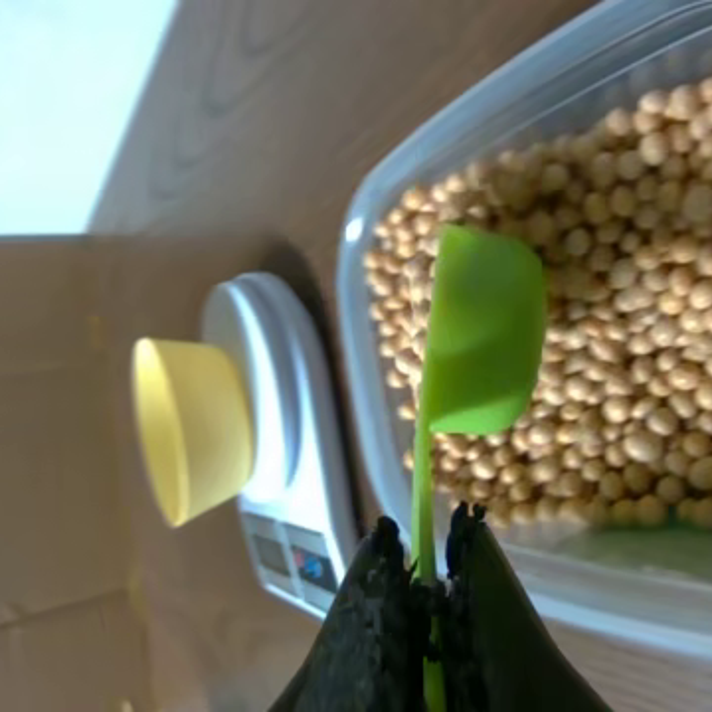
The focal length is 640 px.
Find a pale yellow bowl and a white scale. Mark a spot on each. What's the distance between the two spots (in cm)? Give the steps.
Pale yellow bowl: at (188, 386), depth ≈ 36.2 cm
White scale: at (254, 323), depth ≈ 36.4 cm
Difference across the image ≈ 5.1 cm
Depth difference = 36.4 - 36.2 = 0.2 cm
Total distance = √(difference across the image² + depth difference²) = √(5.1² + 0.2²) = 5.1 cm
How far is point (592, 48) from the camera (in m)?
0.12
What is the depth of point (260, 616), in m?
0.54
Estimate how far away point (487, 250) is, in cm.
12.7
